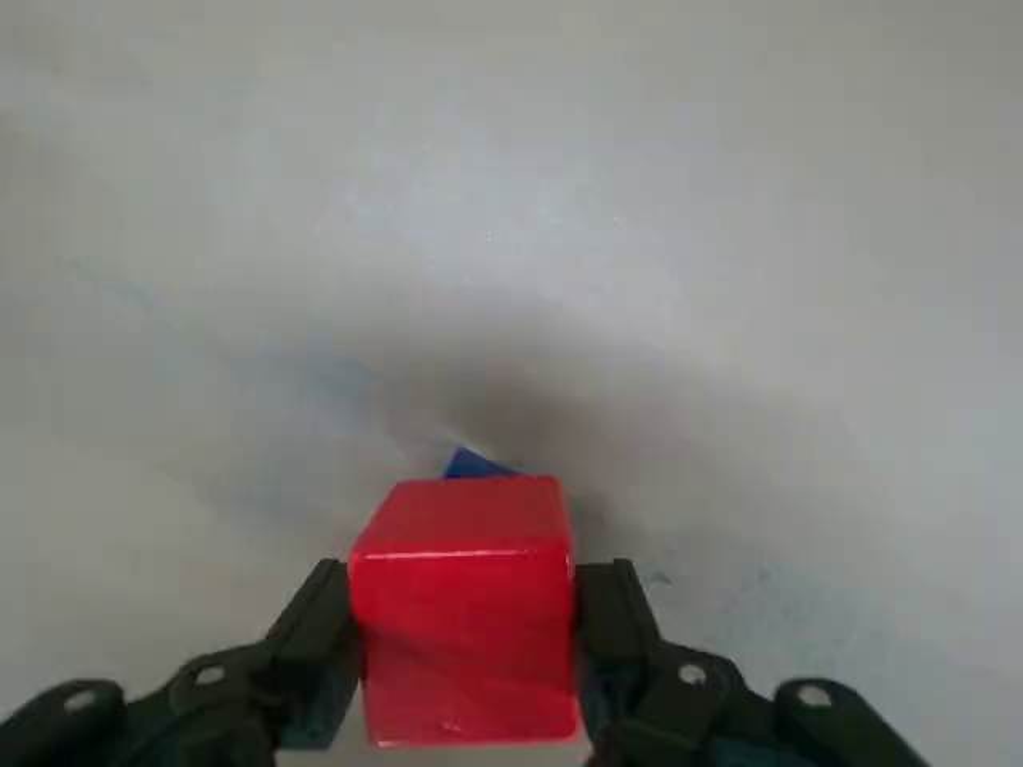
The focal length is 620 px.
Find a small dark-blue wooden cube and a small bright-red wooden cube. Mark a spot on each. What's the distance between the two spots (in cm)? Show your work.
Small dark-blue wooden cube: at (475, 464), depth ≈ 23.1 cm
Small bright-red wooden cube: at (465, 608), depth ≈ 12.0 cm
Offset across the image ≈ 1.6 cm
Depth offset = 23.1 - 12.0 = 11.1 cm
Distance = sqrt(offset across the image^2 + depth offset^2) = sqrt(1.6^2 + 11.1^2) = 11.2 cm
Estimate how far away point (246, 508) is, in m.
0.240
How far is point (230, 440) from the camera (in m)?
0.237
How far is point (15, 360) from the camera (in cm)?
23.4
